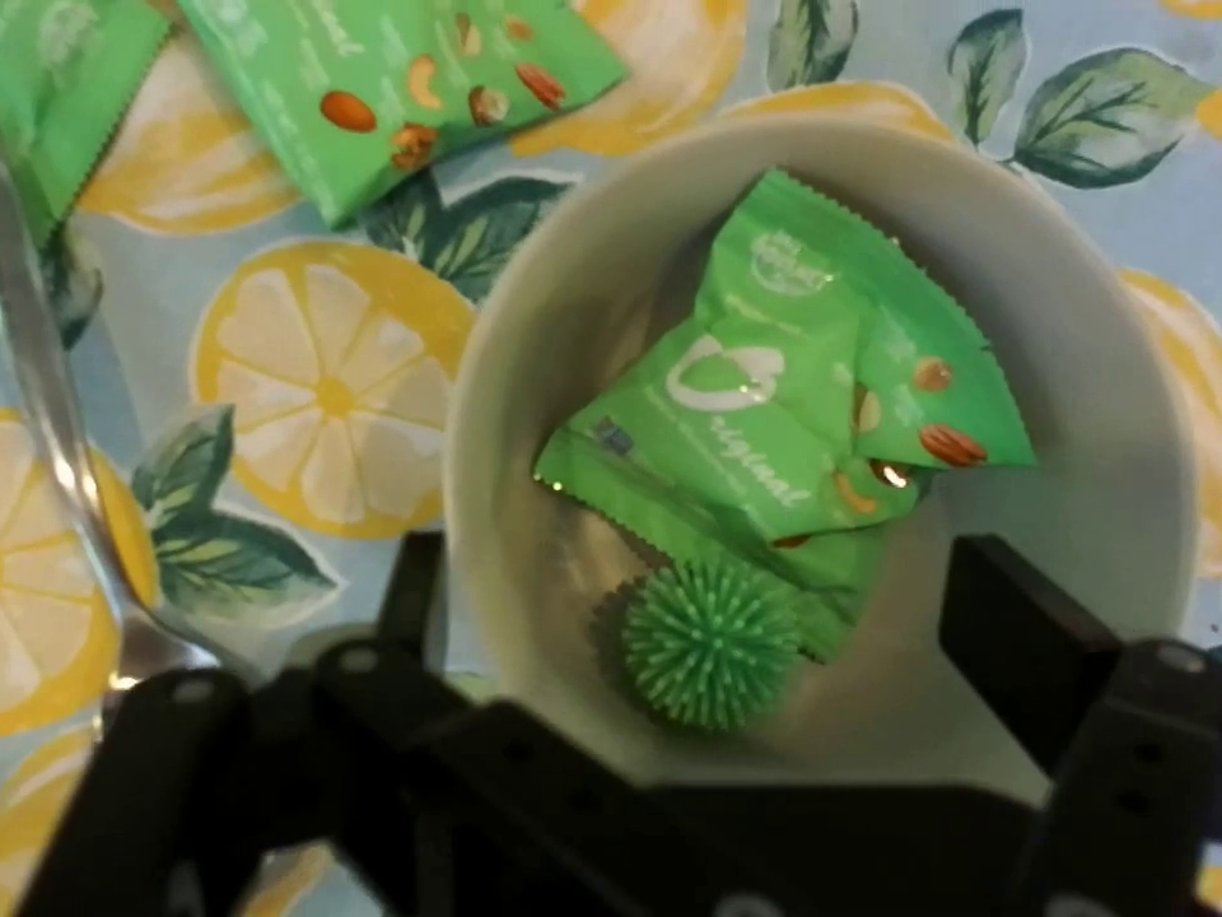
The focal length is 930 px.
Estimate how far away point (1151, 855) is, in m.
0.076
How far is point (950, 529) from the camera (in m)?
0.231
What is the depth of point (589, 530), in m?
0.234
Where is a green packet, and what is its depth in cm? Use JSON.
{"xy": [377, 84], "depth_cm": 23.1}
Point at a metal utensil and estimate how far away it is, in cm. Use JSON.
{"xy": [157, 651], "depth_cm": 22.4}
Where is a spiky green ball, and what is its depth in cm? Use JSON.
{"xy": [710, 628], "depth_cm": 20.6}
